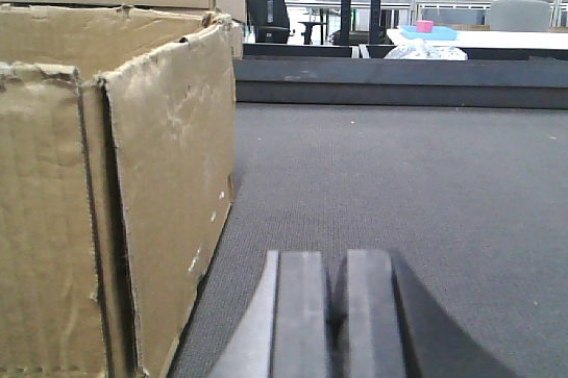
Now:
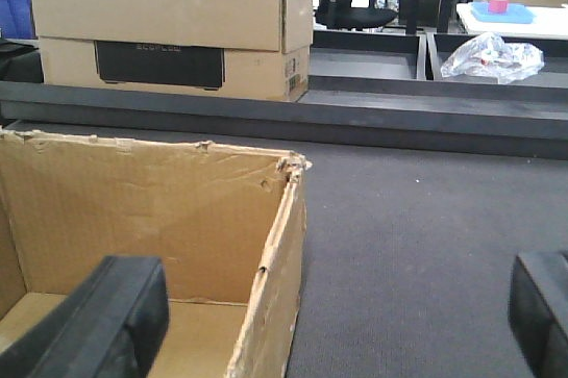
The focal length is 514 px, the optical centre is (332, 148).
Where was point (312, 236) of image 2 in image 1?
[246, 157]
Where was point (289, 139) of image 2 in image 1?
hidden
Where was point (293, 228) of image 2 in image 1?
[219, 67]
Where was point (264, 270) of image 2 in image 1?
[184, 43]
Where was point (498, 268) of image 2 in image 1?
[432, 170]
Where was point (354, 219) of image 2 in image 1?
[290, 146]
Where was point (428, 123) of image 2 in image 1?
[361, 75]
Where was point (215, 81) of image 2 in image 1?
hidden
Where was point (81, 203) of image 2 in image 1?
out of view
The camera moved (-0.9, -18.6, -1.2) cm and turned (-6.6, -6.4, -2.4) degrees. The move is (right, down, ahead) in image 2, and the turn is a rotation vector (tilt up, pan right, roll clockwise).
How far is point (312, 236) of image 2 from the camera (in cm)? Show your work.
Match in image 1: (246, 157)
Lens distortion: small
Without the rotation = (246, 157) rotated by (6.6, 6.4, 2.4) degrees = (305, 95)
Disparity in y = 95 - 236 = -141 px
Pixels from centre = 95 - 148 = -53 px
Depth = (focal length * move down - pixels from centre * move ahead) / disparity = (514 * (-18.6) - (-53) * (-1.2)) / (-141) = (-9560.4 - 63.6) / (-141) = -9624 / (-141) = 68.3 cm
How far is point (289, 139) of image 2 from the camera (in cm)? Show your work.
Match in image 1: hidden, so can't triangulate
Estimated depth ≈ 95.3 cm
